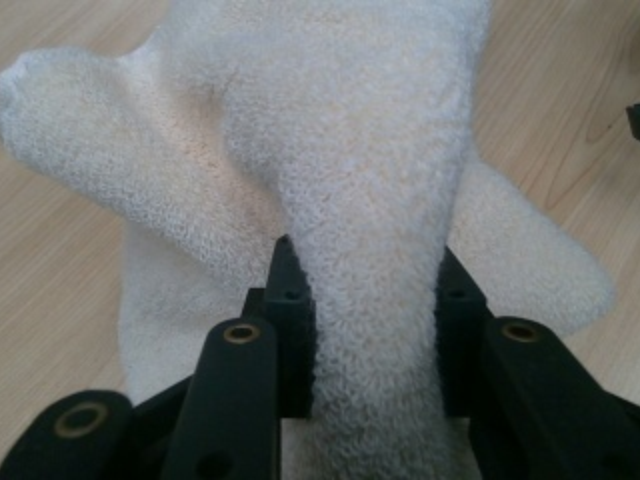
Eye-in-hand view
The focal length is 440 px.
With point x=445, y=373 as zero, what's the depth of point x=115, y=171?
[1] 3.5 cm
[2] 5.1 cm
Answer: 1
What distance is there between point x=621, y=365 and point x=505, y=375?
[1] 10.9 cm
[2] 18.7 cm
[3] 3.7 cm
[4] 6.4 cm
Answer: 2
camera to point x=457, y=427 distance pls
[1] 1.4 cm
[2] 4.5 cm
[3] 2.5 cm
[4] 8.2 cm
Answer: 4
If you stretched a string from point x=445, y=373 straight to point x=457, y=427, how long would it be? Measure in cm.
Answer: 1.1 cm.
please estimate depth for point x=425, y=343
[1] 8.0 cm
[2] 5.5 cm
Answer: 1
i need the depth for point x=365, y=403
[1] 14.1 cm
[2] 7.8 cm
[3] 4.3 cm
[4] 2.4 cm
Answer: 2
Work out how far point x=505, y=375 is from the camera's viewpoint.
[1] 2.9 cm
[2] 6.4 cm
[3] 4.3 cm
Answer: 2
